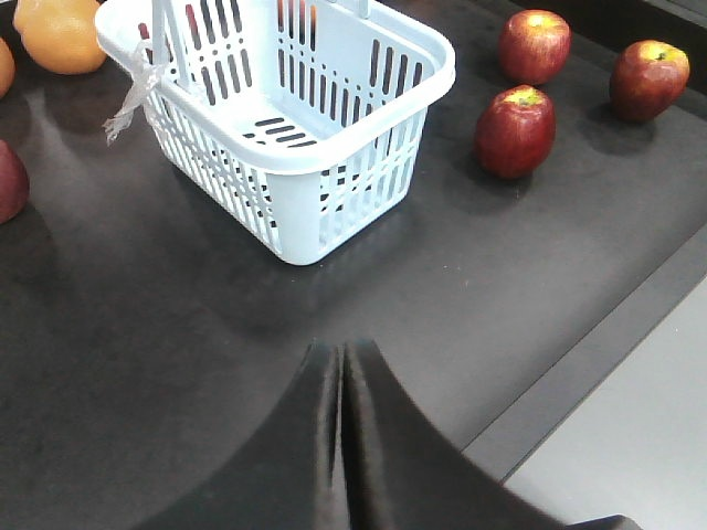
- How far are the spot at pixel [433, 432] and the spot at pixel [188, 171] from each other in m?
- approx 0.471 meters
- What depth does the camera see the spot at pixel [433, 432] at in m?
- It's roughly 0.079 meters from the lens.
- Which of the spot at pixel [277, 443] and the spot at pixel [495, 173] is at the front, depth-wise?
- The nearer one is the spot at pixel [277, 443].
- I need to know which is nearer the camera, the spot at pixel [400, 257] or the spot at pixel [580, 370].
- The spot at pixel [580, 370] is in front.
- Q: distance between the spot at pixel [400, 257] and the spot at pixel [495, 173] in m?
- Just about 0.139 meters.
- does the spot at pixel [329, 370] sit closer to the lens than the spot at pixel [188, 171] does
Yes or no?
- Yes.
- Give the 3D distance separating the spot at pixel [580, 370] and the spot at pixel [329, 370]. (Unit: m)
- Straight line: 0.281 meters.
